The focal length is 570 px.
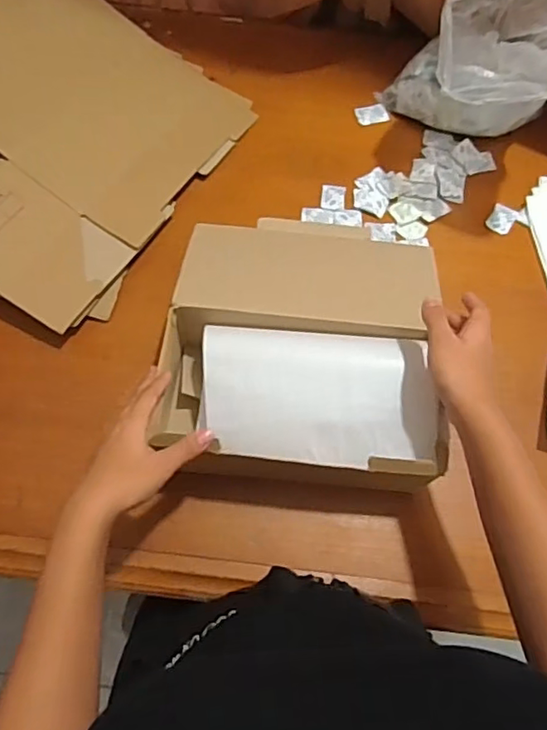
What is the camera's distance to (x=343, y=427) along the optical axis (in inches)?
21.09

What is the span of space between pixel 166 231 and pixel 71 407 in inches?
9.27

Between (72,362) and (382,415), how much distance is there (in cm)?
34.6

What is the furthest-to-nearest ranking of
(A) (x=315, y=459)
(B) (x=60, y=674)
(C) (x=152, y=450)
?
(A) (x=315, y=459)
(C) (x=152, y=450)
(B) (x=60, y=674)

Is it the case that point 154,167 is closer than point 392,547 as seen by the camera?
No

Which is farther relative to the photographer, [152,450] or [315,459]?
[315,459]

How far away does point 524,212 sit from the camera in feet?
2.35

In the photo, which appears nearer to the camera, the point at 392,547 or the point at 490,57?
the point at 392,547

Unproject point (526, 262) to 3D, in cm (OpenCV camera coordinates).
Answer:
(30.9, -12.5, 69.4)

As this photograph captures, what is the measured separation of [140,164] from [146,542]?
1.472ft

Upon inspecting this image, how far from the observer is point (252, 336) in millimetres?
552

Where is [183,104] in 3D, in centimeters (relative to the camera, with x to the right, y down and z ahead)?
(-11.8, -34.2, 74.6)

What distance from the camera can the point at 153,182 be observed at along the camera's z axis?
0.70 metres

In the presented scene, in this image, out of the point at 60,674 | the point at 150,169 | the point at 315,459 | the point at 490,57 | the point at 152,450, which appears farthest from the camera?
the point at 150,169

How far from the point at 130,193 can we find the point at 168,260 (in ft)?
0.32

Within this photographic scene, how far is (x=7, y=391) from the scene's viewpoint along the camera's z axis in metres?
0.62

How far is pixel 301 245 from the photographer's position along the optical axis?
0.63 metres

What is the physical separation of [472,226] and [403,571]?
1.399 ft

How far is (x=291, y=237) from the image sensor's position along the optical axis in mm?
638

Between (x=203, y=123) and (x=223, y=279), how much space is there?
11.14 inches

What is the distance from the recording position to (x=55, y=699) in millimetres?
358

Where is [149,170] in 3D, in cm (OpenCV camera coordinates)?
(-15.3, -24.1, 70.5)

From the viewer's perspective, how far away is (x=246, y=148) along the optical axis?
0.74m
